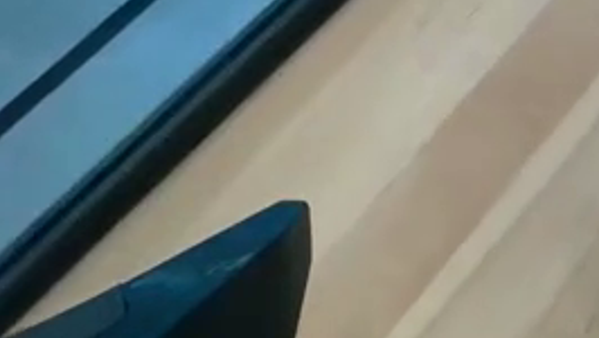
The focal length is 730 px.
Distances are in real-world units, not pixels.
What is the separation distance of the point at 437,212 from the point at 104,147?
1.236 m

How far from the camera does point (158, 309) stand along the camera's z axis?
0.079 m

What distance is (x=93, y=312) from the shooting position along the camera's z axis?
3.15 inches

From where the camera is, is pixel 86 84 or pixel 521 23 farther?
pixel 86 84

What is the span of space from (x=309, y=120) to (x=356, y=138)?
0.029 m

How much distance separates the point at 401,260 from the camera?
0.311 metres

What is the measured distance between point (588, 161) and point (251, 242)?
0.245 metres

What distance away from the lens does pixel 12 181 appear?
4.950ft

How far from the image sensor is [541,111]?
0.324 m

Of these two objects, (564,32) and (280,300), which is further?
(564,32)

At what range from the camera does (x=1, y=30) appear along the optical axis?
1769mm

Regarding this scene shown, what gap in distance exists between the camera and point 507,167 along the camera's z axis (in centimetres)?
31.6

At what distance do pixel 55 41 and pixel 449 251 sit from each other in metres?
1.530

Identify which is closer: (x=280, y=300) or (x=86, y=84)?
(x=280, y=300)

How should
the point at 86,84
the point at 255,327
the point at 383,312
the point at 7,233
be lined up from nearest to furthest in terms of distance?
the point at 255,327, the point at 383,312, the point at 7,233, the point at 86,84

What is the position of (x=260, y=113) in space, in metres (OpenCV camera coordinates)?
(-0.018, -0.028, 0.381)

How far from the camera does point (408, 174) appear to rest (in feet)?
1.088

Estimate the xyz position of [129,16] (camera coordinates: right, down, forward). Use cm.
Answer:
(-35.7, -33.0, 165.9)

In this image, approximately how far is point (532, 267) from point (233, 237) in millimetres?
218

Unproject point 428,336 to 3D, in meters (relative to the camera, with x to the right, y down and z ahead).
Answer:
(0.052, 0.066, 0.289)

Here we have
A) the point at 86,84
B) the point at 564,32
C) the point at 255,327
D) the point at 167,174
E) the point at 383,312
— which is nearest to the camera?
the point at 255,327

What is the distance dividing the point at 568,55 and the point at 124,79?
1.316m

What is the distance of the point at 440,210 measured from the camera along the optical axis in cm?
31.7
